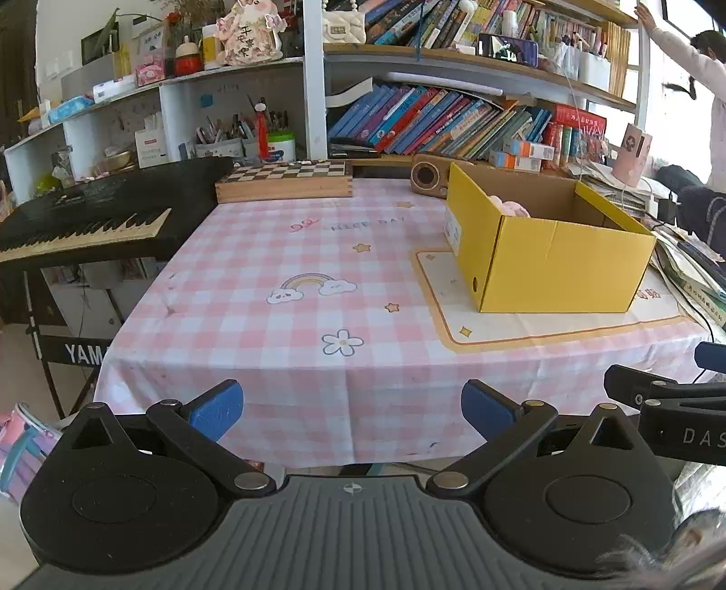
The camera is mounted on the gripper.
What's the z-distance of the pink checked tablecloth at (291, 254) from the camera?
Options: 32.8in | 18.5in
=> 18.5in
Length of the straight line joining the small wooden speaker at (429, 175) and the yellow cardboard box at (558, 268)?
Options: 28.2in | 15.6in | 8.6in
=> 15.6in
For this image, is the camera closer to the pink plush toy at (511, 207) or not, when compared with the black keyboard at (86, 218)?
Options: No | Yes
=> Yes
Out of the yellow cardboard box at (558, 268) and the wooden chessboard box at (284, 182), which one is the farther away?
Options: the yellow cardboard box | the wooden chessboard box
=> the wooden chessboard box
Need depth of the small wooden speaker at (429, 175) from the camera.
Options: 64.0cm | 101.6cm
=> 64.0cm
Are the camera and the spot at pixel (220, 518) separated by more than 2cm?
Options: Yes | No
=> Yes
